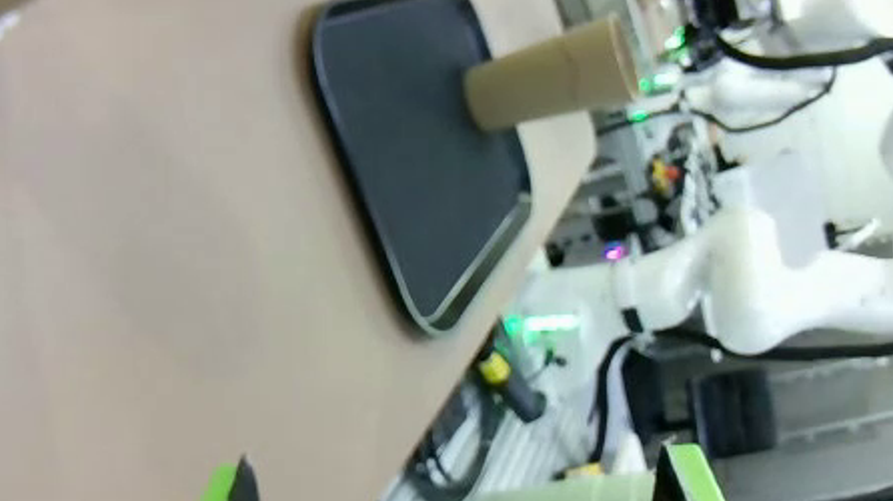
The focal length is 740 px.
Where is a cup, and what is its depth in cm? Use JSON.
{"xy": [581, 69], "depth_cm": 63.7}
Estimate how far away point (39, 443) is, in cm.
26.2
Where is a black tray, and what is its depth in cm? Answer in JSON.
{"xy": [439, 187], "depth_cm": 61.4}
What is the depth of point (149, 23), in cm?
36.2
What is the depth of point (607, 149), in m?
2.424
